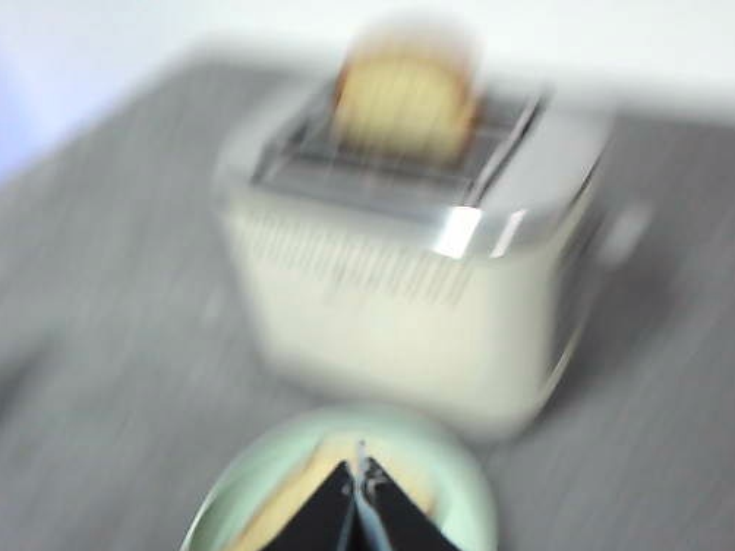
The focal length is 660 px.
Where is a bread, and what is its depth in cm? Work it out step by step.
Location: (403, 98)
Endpoints: (338, 84), (475, 107)
Span in the image = √((475 - 338)² + (107 - 84)²) = 139 px
Actual span ≈ 9.3 cm
Depth = focal length · actual span / span in the image = 660 · 9.3 / 139 = 44.2 cm
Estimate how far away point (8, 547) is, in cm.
47.7
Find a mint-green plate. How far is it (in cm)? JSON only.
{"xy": [466, 516], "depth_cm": 43.0}
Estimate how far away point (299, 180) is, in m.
0.408
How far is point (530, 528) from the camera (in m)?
0.428
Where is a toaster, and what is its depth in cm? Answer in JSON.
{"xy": [426, 286], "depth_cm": 40.2}
